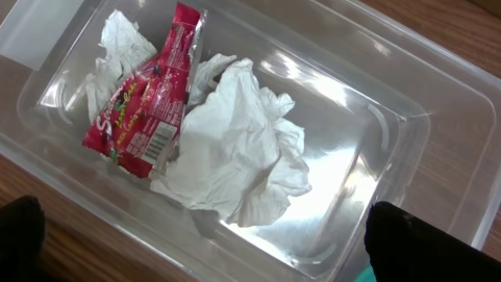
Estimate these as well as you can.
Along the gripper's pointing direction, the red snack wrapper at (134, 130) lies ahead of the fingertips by 6.1 in.
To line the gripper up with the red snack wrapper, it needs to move 2.2 in to the left.
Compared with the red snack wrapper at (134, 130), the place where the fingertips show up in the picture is lower.
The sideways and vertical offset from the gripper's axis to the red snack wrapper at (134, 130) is 2.2 in to the left and 2.7 in down.
